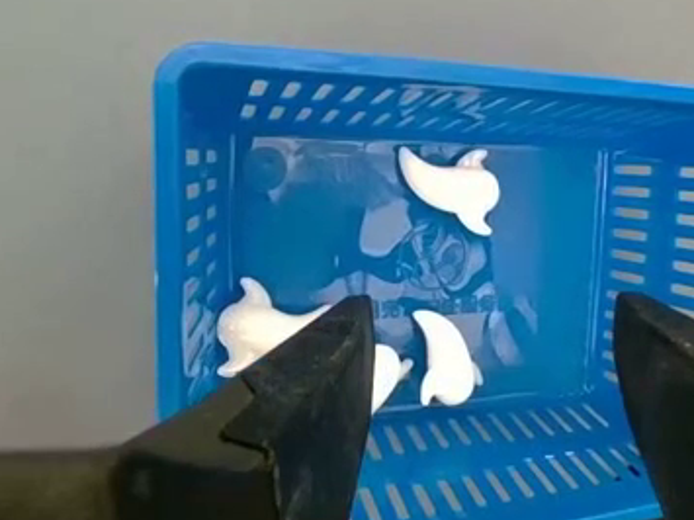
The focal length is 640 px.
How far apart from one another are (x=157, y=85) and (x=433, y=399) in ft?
0.427

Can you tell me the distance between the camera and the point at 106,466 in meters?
0.039

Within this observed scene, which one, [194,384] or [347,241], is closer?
[194,384]

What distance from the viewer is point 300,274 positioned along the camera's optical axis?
189 millimetres

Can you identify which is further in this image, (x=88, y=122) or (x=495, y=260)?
(x=495, y=260)

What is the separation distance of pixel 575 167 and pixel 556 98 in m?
0.066

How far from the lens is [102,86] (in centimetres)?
17.2

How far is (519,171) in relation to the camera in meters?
0.200

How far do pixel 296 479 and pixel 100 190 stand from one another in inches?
5.12

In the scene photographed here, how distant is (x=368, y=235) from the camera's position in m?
0.192

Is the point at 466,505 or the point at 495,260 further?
the point at 495,260

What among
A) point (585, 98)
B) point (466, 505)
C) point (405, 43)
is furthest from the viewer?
point (405, 43)

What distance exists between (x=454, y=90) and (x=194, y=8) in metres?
0.079

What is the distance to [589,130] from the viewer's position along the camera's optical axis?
0.176 m

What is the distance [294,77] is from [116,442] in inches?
4.55

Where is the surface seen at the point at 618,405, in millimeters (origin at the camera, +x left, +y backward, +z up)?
(-92, -207, -49)

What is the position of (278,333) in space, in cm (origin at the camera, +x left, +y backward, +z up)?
(1.8, -18.2, -2.0)

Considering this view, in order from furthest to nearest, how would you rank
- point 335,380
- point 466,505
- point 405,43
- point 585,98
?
point 405,43 → point 466,505 → point 585,98 → point 335,380

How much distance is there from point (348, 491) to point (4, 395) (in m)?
0.124

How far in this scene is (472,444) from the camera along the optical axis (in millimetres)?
191

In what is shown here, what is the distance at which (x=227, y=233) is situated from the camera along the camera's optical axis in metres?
0.180

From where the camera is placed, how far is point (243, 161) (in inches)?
7.13

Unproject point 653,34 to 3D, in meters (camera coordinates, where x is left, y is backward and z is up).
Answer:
(-0.107, -0.205, 0.079)
